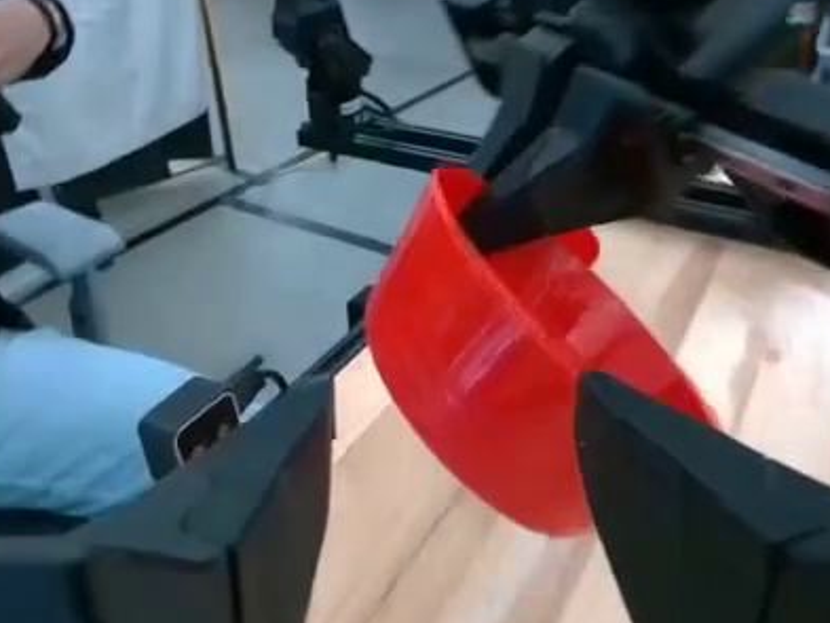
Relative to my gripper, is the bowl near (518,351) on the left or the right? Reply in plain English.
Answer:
Relative to the end effector, the bowl near (518,351) falls on the right.
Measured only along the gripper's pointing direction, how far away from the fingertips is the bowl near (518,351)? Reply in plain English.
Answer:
The along-axis distance from the fingertips to the bowl near (518,351) works out to 2.9cm.
